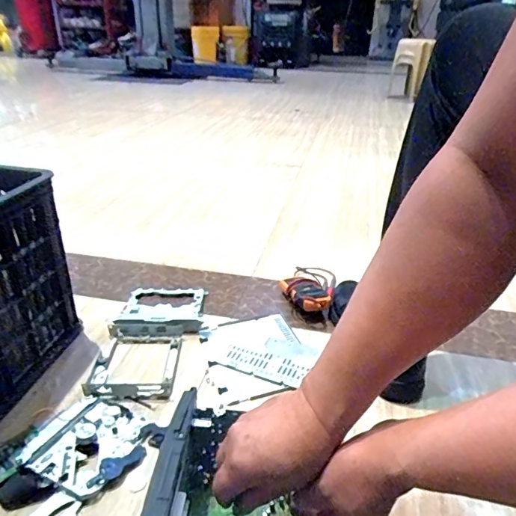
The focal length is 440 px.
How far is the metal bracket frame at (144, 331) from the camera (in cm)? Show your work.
Edges: (84, 394), (206, 292)
Actual size ≈ 27.2 cm
Size in pixels = √((206 - 84)² + (394 - 292)²) = 159 px
Distance = focal length × actual size / size in pixels = 440 × 27.2 / 159 = 75.3 cm
